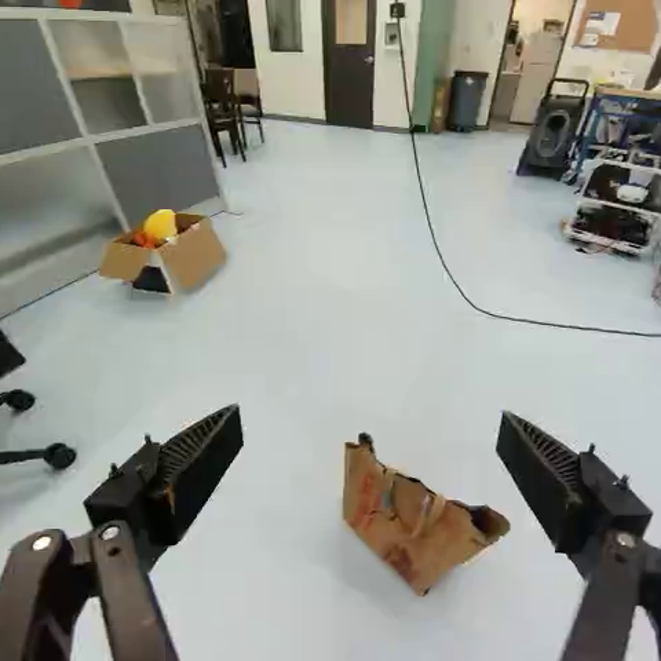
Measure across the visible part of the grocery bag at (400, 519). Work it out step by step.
True size ≈ 32.4 cm
Opposite edges: (343, 486), (469, 560)
Size in the image = sqrt((469 - 343)^2 + (560 - 486)^2) = 146 px
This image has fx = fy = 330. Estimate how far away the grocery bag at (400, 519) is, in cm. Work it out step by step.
Depth = focal length * true size / size in the image = 330 * 32.4 / 146 = 73.2 cm
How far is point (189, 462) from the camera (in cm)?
13.2
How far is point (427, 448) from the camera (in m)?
1.10
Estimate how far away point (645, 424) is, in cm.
120.0
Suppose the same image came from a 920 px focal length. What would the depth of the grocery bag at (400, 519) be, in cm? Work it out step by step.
Depth = focal length * true size / size in the image = 920 * 32.4 / 146 = 204.2 cm
